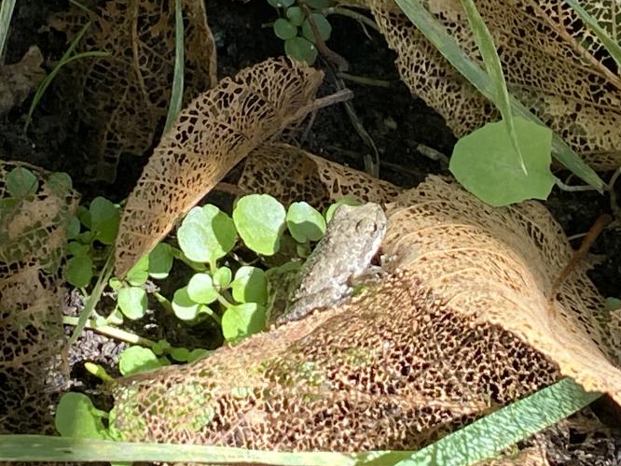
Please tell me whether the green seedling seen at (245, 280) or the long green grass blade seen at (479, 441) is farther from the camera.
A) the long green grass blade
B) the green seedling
B) the green seedling
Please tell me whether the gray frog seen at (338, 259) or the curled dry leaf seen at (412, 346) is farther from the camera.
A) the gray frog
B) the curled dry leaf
A) the gray frog
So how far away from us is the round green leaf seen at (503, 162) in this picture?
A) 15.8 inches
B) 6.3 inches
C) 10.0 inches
C) 10.0 inches
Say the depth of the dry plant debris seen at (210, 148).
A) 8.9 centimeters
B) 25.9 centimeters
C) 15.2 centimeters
B) 25.9 centimeters
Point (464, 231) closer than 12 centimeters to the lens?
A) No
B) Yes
A) No
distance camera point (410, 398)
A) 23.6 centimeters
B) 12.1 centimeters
A) 23.6 centimeters
